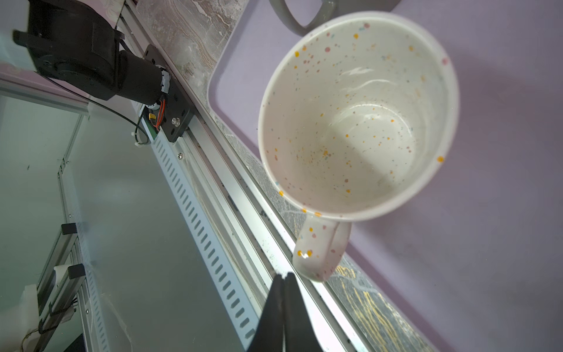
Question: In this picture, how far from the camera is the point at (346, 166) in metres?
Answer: 0.172 m

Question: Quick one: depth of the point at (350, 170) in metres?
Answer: 0.170 m

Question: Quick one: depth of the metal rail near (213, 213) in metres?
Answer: 0.267 m

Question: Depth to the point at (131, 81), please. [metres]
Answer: 0.292 m

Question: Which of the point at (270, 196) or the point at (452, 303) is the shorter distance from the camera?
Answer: the point at (452, 303)

